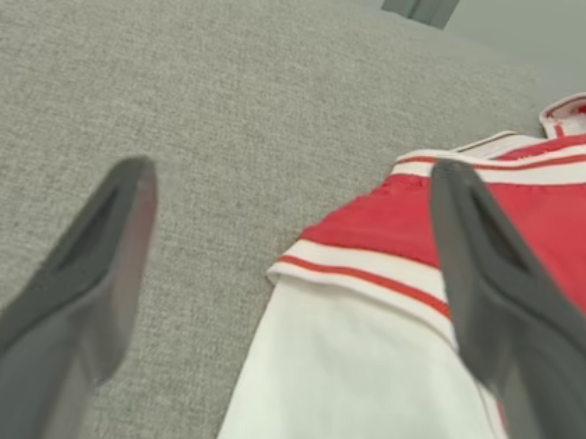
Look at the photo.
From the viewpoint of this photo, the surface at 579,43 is 736 millimeters away.
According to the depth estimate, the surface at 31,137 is 218 millimeters from the camera.
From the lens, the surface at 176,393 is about 178 millimeters away.
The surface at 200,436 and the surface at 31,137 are 111 millimeters apart.
